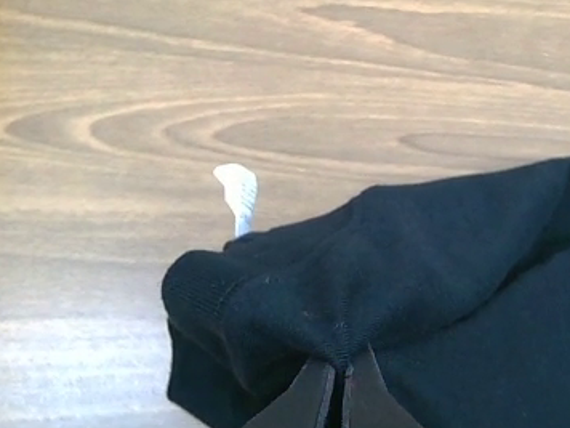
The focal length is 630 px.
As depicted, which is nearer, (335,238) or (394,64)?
(335,238)

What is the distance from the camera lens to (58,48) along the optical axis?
1.068 ft

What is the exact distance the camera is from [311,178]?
0.32 m

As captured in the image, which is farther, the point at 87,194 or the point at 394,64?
the point at 394,64

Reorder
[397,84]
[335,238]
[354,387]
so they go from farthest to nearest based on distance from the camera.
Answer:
[397,84] → [335,238] → [354,387]

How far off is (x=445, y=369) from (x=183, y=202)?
0.488ft

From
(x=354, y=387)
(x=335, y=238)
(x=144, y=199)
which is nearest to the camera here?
(x=354, y=387)

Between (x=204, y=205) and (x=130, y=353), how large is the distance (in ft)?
0.25

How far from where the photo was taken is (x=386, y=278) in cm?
27.4

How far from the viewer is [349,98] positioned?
33.7cm

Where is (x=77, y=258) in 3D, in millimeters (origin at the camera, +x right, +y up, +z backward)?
(-91, -21, -293)

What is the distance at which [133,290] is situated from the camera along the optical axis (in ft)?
0.95

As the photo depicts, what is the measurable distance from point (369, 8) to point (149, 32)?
0.388 ft

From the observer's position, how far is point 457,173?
1.083ft

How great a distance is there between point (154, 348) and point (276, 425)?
0.660ft

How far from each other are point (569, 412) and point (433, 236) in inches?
4.42

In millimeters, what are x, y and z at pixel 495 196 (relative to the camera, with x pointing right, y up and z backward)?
(108, 9, -315)

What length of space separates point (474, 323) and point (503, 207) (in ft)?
0.20

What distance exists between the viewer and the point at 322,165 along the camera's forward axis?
32.2cm

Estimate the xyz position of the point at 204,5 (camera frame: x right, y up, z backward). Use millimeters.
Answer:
(-40, 107, -344)

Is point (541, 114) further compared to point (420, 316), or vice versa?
point (541, 114)

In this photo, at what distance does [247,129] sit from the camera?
12.75 inches

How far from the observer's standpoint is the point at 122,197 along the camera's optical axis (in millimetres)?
305
